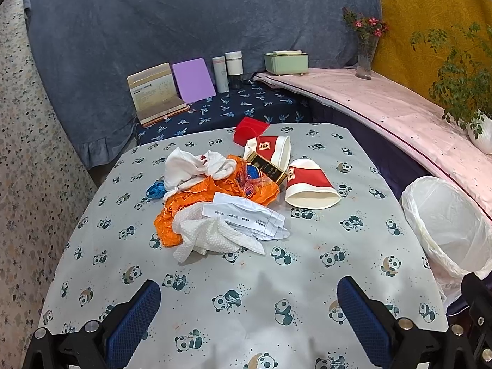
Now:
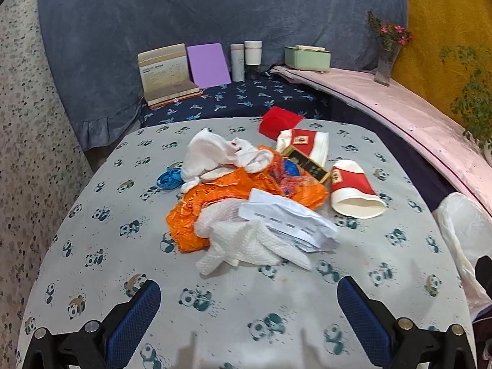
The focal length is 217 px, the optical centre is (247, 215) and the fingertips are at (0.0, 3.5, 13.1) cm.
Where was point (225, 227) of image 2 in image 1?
[190, 223]
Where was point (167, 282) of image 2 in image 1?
[155, 270]
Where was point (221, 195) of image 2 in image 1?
[195, 200]
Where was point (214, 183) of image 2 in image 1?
[189, 191]
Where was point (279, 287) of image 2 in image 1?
[238, 269]
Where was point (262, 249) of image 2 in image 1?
[223, 240]
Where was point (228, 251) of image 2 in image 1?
[194, 241]
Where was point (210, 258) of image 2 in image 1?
[182, 248]
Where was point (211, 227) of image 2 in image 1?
[180, 224]
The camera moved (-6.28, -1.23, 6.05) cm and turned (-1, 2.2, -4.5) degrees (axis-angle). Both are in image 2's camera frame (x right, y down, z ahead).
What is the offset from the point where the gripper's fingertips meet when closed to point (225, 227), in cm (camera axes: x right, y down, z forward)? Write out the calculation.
Match in image 1: (190, 223)
Lens distortion: small
With the camera's turn undone = (190, 223) rotated by (1, -2.2, 4.5) degrees = (181, 214)
Shift in x = 181 - 225 = -44 px
Pixels from centre = 181 - 247 = -66 px
Depth = (focal length * move right - pixels from centre * move ahead) / shift = (217 * (-6.28) - (-66) * 6.05) / (-44) = (-1362.76 - (-399.3)) / (-44) = -963.46 / (-44) = 21.9 cm
Right of the camera = (x - centre x) * depth / focal length = (225 - 247) * 21.9 / 217 = -2.2 cm
Down from the camera = (y - centre y) * depth / focal length = (227 - 215) * 21.9 / 217 = 1.2 cm
From the fingertips = (right, down, depth) - fingertips = (-2.2, 1.2, 21.9) - (0.0, 3.5, 13.1) = (-2.2, -2.3, 8.8) cm
Between the fingers? no
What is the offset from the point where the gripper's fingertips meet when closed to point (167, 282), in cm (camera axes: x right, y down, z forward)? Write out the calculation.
Match in image 1: (155, 270)
Lens distortion: too large to triangulate
Depth by eye: about 23.0 cm
Right of the camera: about -9.1 cm
Down from the camera: about 7.7 cm
From the fingertips = (right, down, depth) - fingertips = (-9.1, 7.7, 23.0) - (0.0, 3.5, 13.1) = (-9.1, 4.2, 9.9) cm
Between the fingers? no
